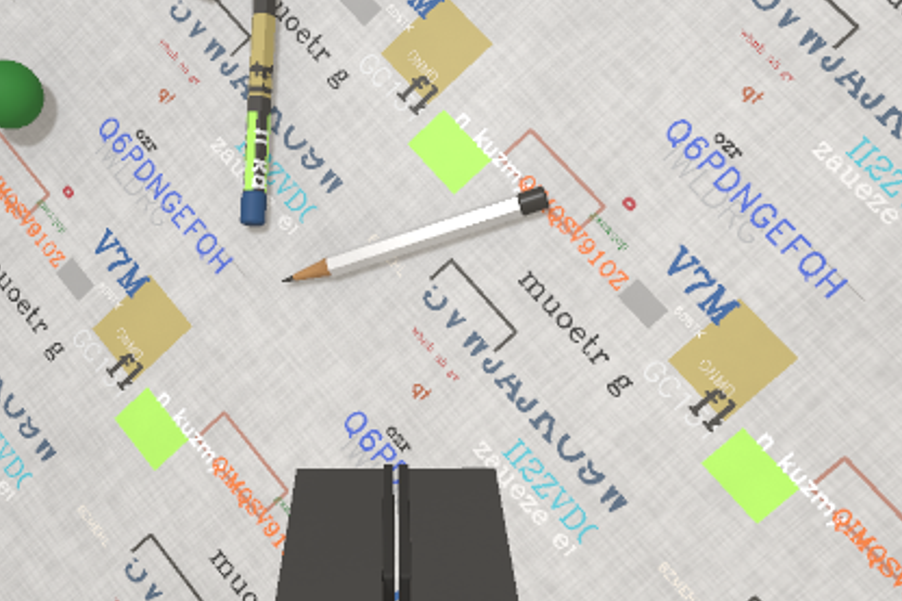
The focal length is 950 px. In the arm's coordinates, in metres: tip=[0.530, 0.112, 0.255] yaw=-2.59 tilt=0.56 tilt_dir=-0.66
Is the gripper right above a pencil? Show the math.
Pencil: pixel (426, 235)
Going straight down, the gripper lands at: (520, 451)
Gap right in the image: about -0.036 m
Gap up in the image: about 0.087 m
Image right, in the arm's axes = (cos(yaw), sin(yaw)) = (cos(-2.59), sin(-2.59)) = (-0.852, -0.524)
Image up, in the arm's axes = (-sin(yaw), cos(yaw)) = (0.524, -0.852)
Move = gap right * image right + gap up * image up = -0.036 * (-0.852, -0.524) + 0.087 * (0.524, -0.852) = (0.076, -0.055) m
Goal = tip + move = (0.530, 0.112) + (0.076, -0.055) = (0.606, 0.057) m
Length of the move = sqrt(0.076^2 + (-0.055)^2) = 0.094 m
Lined up (within 0.02 m)? 0.094 >= 0.02, so no
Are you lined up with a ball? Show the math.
Ball: pixel (7, 94)
Going straight down, the gripper lands at: (520, 451)
Gap right in the image: about -0.216 m
Gap up in the image: about 0.153 m
Image right, in the arm's axes = (cos(yaw), sin(yaw)) = (cos(-2.59), sin(-2.59)) = (-0.852, -0.524)
Image up, in the arm's axes = (-sin(yaw), cos(yaw)) = (0.524, -0.852)
Move = gap right * image right + gap up * image up = -0.216 * (-0.852, -0.524) + 0.153 * (0.524, -0.852) = (0.264, -0.017) m
Goal = tip + move = (0.530, 0.112) + (0.264, -0.017) = (0.794, 0.095) m
Length of the move = sqrt(0.264^2 + (-0.017)^2) = 0.265 m
Lined up (within 0.02 m)? 0.265 >= 0.02, so no
